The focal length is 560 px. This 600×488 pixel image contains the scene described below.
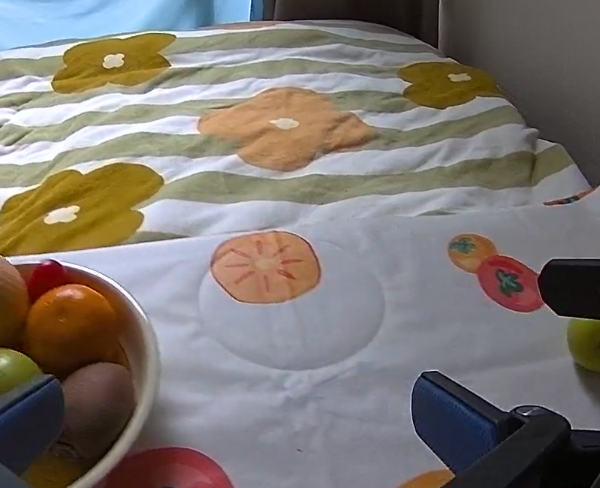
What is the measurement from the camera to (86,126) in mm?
942

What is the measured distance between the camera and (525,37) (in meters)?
1.180

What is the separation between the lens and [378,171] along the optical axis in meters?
0.870

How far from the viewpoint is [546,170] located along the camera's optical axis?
2.804 ft

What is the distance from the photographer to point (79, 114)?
98.1 cm

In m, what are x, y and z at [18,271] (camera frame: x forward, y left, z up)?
(0.328, 0.180, -0.017)

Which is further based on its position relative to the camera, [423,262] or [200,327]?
[423,262]

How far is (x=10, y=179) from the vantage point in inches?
32.79

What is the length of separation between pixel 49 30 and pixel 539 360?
154.8cm

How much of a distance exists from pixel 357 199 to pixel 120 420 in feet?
1.926

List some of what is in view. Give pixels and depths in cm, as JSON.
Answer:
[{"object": "bowl", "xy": [140, 332], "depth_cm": 32.3}]

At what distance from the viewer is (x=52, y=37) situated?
56.65 inches

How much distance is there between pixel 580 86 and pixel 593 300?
1.085m

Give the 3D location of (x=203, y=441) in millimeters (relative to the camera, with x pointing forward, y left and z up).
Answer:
(306, 54, -114)

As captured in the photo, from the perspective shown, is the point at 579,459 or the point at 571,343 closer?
the point at 579,459

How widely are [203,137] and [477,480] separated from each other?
88.0 centimetres

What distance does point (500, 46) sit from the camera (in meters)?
1.278

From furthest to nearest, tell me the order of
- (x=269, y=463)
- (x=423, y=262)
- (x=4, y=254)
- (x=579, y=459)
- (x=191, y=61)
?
(x=191, y=61) > (x=4, y=254) > (x=423, y=262) > (x=269, y=463) > (x=579, y=459)
